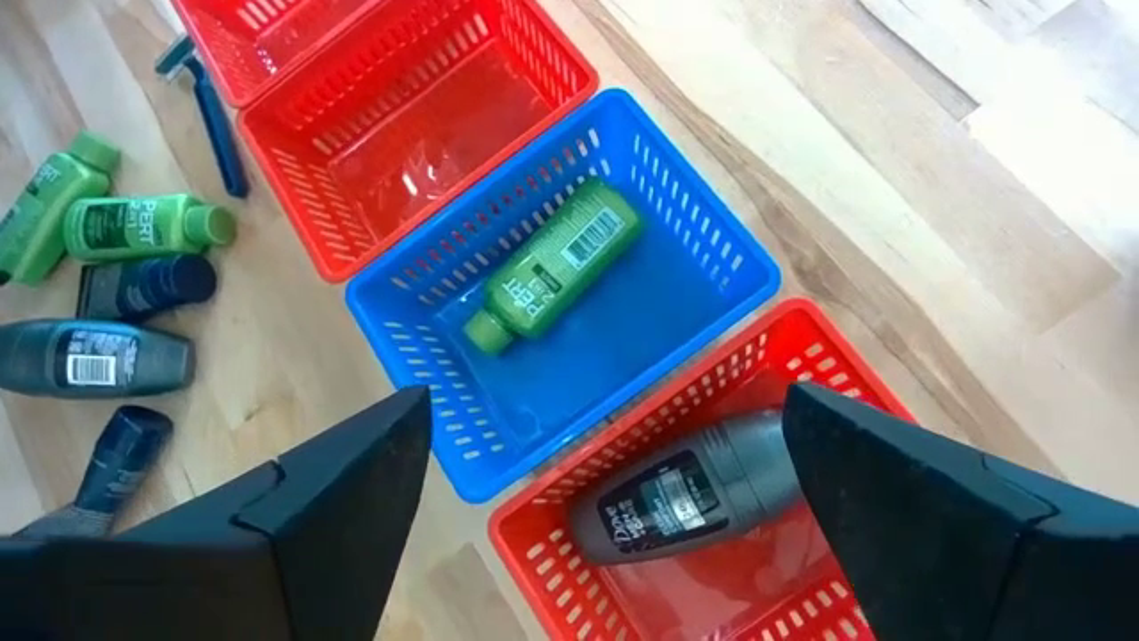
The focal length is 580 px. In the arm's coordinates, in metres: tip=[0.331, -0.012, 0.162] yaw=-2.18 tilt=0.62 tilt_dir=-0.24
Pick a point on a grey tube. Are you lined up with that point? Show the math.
Grey tube: at (686, 499)
Spot straight below the gripper: (677, 433)
Offset right in the image ≈ 0.003 m
Offset up in the image ≈ -0.026 m
Image right, in the arm's axes = (cos(yaw), sin(yaw)) = (cos(-2.18), sin(-2.18)) = (-0.572, -0.820)
Image up, in the arm's axes = (-sin(yaw), cos(yaw)) = (0.820, -0.572)
Move = offset right * image right + offset up * image up = 0.003 * (-0.572, -0.820) + (-0.026) * (0.820, -0.572) = (-0.023, 0.012) m
Goal = tip + move = (0.331, -0.012) + (-0.023, 0.012) = (0.308, 0.000) m
Distance to move = sqrt((-0.023)^2 + 0.012^2) = 0.026 m
Lined up (within 0.02 m)? 0.026 >= 0.02, so no
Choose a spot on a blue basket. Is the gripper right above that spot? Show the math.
Blue basket: at (714, 232)
Spot straight below the gripper: (677, 433)
Offset right in the image ≈ 0.019 m
Offset up in the image ≈ 0.083 m
Image right, in the arm's axes = (cos(yaw), sin(yaw)) = (cos(-2.18), sin(-2.18)) = (-0.572, -0.820)
Image up, in the arm's axes = (-sin(yaw), cos(yaw)) = (0.820, -0.572)
Move = offset right * image right + offset up * image up = 0.019 * (-0.572, -0.820) + 0.083 * (0.820, -0.572) = (0.057, -0.063) m
Goal = tip + move = (0.331, -0.012) + (0.057, -0.063) = (0.388, -0.075) m
Distance to move = sqrt(0.057^2 + (-0.063)^2) = 0.085 m
Lined up (within 0.02 m)? 0.085 >= 0.02, so no
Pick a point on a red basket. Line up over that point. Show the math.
Red basket: at (803, 588)
Spot straight below the gripper: (677, 433)
Offset right in the image ≈ 0.049 m
Offset up in the image ≈ -0.066 m
Image right, in the arm's axes = (cos(yaw), sin(yaw)) = (cos(-2.18), sin(-2.18)) = (-0.572, -0.820)
Image up, in the arm's axes = (-sin(yaw), cos(yaw)) = (0.820, -0.572)
Move = offset right * image right + offset up * image up = 0.049 * (-0.572, -0.820) + (-0.066) * (0.820, -0.572) = (-0.082, -0.002) m
Goal = tip + move = (0.331, -0.012) + (-0.082, -0.002) = (0.249, -0.014) m
Distance to move = sqrt((-0.082)^2 + (-0.002)^2) = 0.082 m
Lined up to begin with (within 0.02 m)? 0.082 >= 0.02, so no
